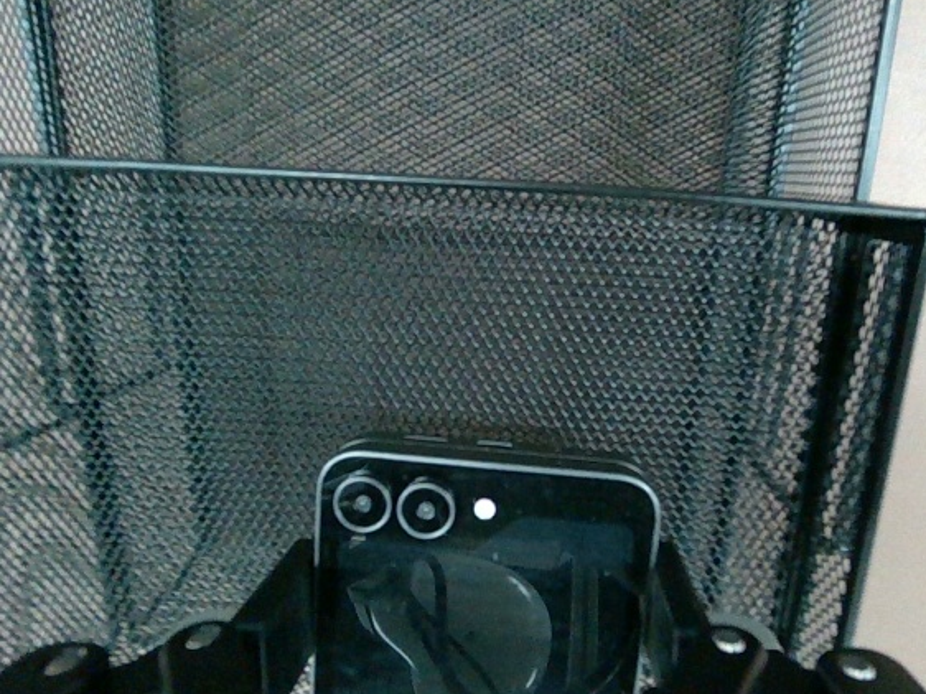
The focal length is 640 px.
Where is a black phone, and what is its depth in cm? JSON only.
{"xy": [481, 569], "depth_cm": 13.4}
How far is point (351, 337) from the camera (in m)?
0.286
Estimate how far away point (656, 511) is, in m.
0.134
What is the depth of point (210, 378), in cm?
29.1
